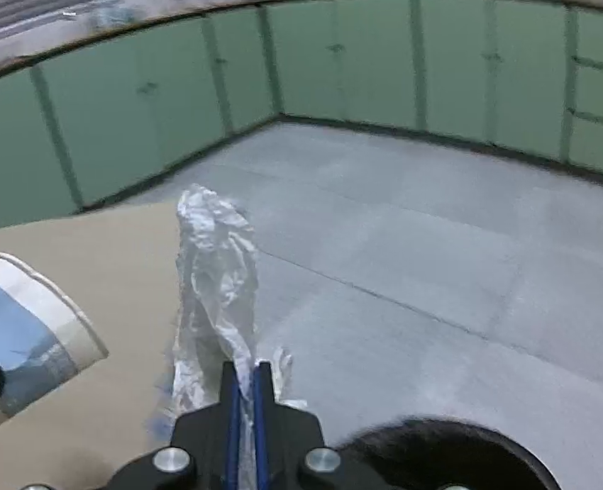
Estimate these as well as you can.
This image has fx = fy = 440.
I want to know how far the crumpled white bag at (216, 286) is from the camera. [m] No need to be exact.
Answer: 0.13
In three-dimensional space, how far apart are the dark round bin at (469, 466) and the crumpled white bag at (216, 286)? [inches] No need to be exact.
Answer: 19
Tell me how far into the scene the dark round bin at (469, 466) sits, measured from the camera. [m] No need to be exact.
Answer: 0.46
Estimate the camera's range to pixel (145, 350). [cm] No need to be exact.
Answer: 34
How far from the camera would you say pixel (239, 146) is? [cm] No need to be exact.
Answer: 233
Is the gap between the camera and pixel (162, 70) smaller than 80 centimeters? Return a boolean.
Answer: False
